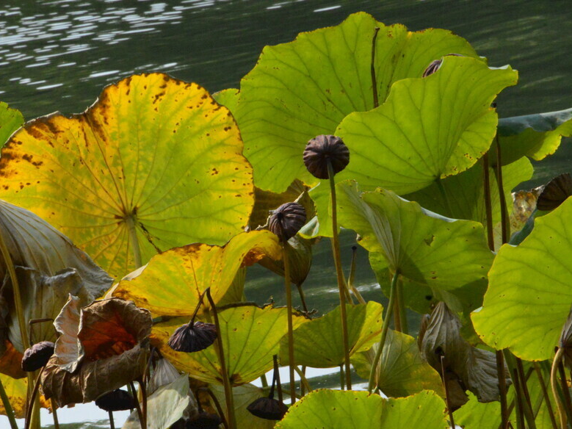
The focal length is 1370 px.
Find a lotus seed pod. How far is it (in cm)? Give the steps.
Location: (193, 337)
Edges: (167, 344), (216, 330)
Size in pixels = √((216 - 167)² + (344 - 330)²) = 51 px
Physical size ≈ 7.1 cm
Depth = focal length × physical size / size in pixels = 1370 × 7.1 / 51 = 190.7 cm
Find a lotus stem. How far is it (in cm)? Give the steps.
Location: (341, 279)
Edges: (329, 161), (349, 389)
Size in pixels = √((349 - 329)² + (389 - 161)²) = 229 px
Physical size ≈ 35.4 cm
Depth = focal length × physical size / size in pixels = 1370 × 35.4 / 229 = 211.8 cm
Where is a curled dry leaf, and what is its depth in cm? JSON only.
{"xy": [22, 253], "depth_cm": 216.9}
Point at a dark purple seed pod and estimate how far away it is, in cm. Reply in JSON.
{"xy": [195, 427], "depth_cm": 202.9}
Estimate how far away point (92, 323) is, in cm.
185.5
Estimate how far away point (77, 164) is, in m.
2.403
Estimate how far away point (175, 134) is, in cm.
239.4
